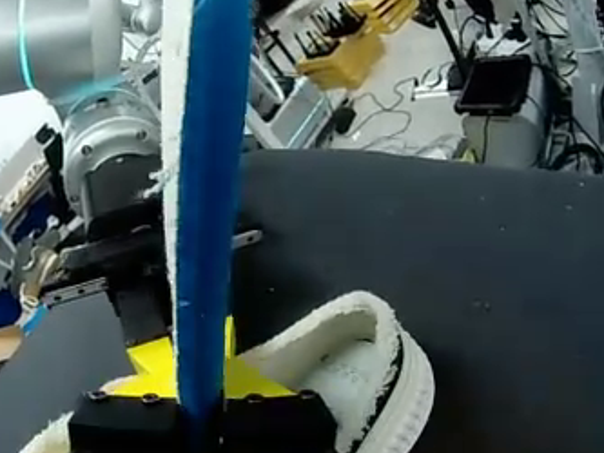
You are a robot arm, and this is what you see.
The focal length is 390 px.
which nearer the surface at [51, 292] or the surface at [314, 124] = The surface at [51, 292].
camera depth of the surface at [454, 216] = 23.6 centimetres.
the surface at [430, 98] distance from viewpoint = 166.8 centimetres.
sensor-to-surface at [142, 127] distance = 26.6 centimetres.
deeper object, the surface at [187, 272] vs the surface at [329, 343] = The surface at [329, 343].
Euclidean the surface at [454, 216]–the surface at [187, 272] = 21.1 centimetres.
